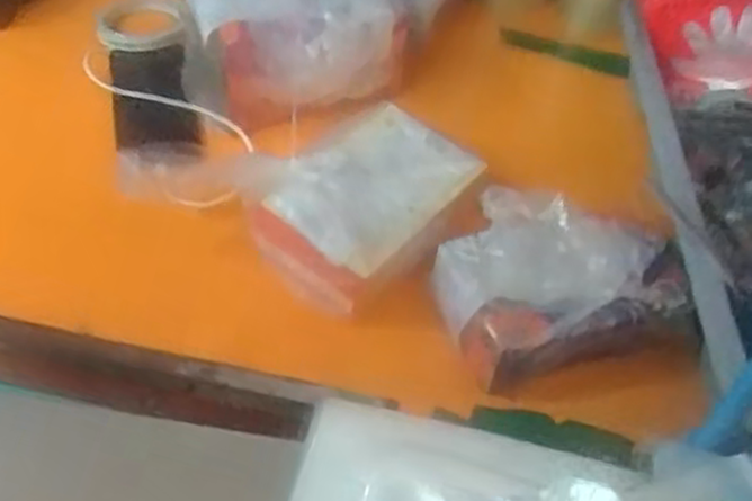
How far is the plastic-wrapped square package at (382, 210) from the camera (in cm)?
76.1
